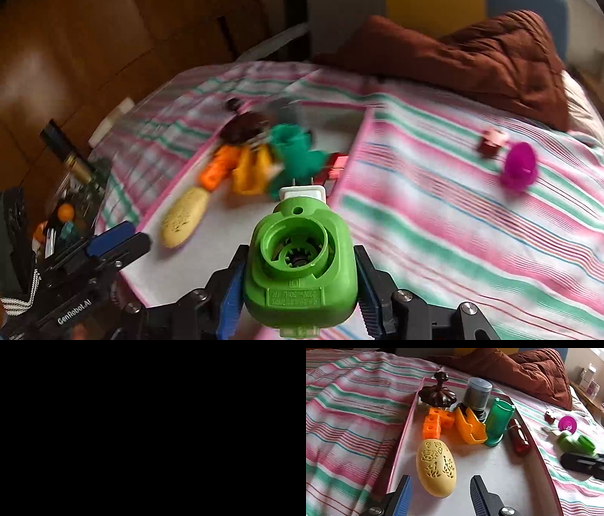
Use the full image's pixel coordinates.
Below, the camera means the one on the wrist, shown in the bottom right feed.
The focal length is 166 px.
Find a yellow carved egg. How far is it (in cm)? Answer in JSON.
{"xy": [436, 468], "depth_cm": 15.1}
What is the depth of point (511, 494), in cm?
18.1
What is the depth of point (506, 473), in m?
0.20
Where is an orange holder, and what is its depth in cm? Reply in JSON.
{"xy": [469, 425], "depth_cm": 22.3}
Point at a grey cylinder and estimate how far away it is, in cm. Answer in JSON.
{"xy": [478, 395], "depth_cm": 25.3}
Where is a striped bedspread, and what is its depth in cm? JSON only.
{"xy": [318, 419], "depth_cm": 22.0}
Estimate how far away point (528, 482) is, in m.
0.20
